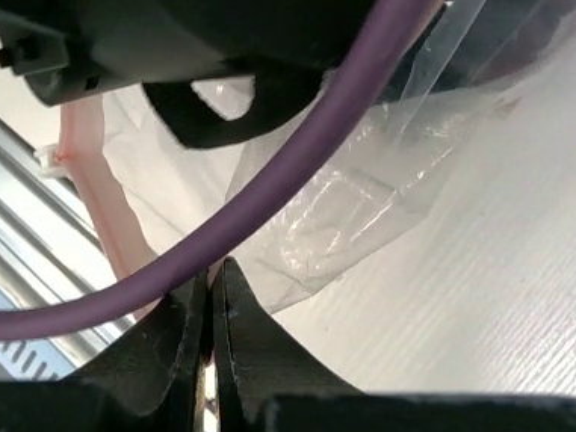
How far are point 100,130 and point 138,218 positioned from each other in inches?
2.50

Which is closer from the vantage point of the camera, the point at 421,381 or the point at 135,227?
the point at 421,381

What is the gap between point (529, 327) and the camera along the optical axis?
30.7cm

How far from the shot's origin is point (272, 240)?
343mm

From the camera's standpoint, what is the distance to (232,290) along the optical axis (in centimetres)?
11.7

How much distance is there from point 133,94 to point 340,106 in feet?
0.998

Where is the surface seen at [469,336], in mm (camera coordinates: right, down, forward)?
(91, 61, 314)

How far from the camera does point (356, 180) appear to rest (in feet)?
1.084

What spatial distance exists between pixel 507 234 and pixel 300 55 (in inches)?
9.67

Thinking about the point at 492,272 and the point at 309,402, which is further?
the point at 492,272

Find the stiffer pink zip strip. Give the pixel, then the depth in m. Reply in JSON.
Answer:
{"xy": [102, 215], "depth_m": 0.375}

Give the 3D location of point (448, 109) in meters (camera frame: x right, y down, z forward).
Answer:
(0.083, -0.056, 0.318)

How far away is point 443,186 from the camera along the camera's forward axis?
319mm

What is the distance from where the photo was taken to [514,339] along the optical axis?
30.8 cm

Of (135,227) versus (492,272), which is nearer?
(492,272)

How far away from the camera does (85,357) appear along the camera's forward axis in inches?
14.84

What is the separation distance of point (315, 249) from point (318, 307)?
3.2cm

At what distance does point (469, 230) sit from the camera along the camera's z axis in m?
0.315
